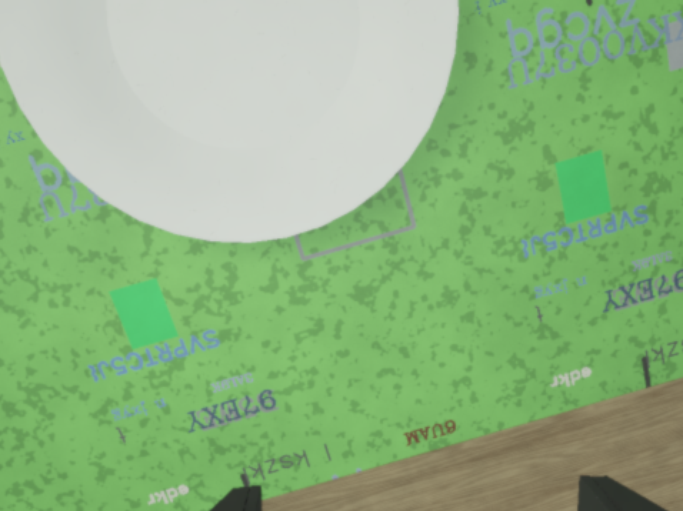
The plate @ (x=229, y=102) relative to the end effector axis, up/down, as seen from the wrist camera? Tell me briefly.
Nudge it 10.1 centimeters up.
With depth held fixed, what translation aligns the gripper with pixel (x=5, y=193)? Tell me briefly.
You'd go 20.5 centimeters to the left and 5.0 centimeters up.
Check the distance from my fingertips to pixel (x=155, y=43). Tell me briefly.
I estimate 28.8 centimeters.
How far should I advance the hand so its fingertips are level with the plate? Tell me briefly.
Around 23.4 centimeters to go.
How far from the camera would you say pixel (x=5, y=193) is? Tell me briefly.
Roughly 32.9 centimeters from the viewpoint.
How far in front of the tool tip does pixel (x=47, y=480) sit along the approach axis, ignoring sideways offset? Tell me briefly.
25.4 centimeters in the pointing direction.
Would you say pixel (x=47, y=480) is left or right of the gripper? Tell me briefly.
The answer is left.
quick check: the plate left or right of the tool tip
Tell me briefly.
For the plate, it's left.
